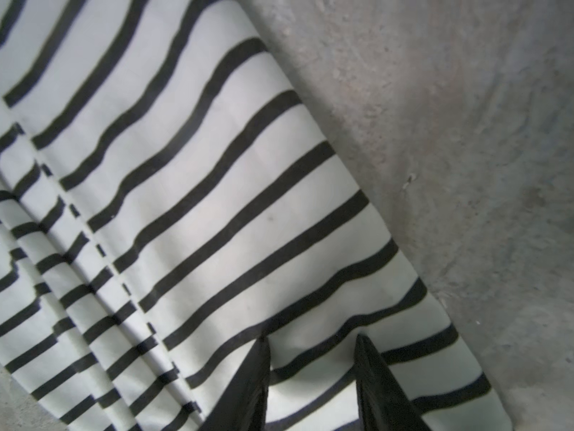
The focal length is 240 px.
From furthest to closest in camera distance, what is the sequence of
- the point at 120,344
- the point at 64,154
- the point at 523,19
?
the point at 120,344
the point at 64,154
the point at 523,19

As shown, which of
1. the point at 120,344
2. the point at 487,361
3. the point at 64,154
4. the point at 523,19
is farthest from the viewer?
the point at 120,344

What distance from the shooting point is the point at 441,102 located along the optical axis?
0.068m

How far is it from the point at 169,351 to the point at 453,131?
0.454 feet

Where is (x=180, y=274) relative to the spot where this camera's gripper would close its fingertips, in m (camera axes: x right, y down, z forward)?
(-0.051, -0.027, 0.008)

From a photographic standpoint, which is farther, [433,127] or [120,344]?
[120,344]

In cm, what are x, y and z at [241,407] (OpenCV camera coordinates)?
(-1.1, 4.7, 6.5)

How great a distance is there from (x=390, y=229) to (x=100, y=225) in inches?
4.56

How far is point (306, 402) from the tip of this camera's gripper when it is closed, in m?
0.022

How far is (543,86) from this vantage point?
60 millimetres

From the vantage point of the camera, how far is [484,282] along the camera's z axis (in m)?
0.075

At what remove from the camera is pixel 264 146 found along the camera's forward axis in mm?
81

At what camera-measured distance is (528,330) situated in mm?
74

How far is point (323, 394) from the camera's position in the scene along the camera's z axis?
0.096 m

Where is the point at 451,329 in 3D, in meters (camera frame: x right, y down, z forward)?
(0.058, 0.038, 0.080)

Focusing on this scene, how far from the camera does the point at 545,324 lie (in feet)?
0.238

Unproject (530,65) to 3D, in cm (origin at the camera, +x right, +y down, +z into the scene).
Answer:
(6.7, -3.9, 6.0)

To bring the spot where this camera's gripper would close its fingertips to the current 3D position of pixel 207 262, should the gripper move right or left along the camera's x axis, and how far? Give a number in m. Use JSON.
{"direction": "left", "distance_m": 0.039}

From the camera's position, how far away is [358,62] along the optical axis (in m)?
0.073

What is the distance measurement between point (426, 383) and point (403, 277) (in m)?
0.039

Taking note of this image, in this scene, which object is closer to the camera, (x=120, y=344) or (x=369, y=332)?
(x=369, y=332)

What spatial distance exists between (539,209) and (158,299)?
0.142 m

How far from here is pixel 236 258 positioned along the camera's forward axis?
95mm

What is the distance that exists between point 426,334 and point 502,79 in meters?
0.079

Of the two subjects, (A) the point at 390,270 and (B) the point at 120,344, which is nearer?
(A) the point at 390,270

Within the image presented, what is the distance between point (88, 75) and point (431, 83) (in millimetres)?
115

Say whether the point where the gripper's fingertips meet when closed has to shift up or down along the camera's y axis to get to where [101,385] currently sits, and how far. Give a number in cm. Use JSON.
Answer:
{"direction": "down", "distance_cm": 2.8}
